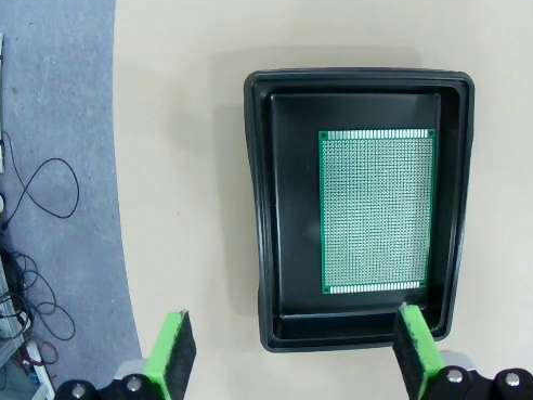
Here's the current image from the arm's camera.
Estimate the green BCB seen at x=377, y=209's real width, not how big it looks in the image. (in cm) Number only. -> 7.9
